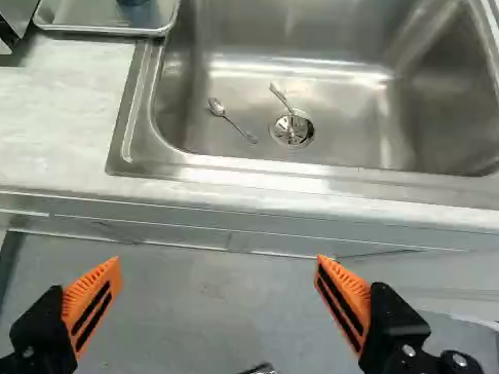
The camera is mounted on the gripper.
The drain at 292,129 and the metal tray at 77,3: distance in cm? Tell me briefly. ~49.2cm
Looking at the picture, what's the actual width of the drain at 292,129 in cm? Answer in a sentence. I'd put it at 10.6cm.
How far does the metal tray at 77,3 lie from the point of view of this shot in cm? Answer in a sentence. That's 42.9cm.
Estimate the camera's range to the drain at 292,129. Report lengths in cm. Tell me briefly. 59.0cm from the camera.
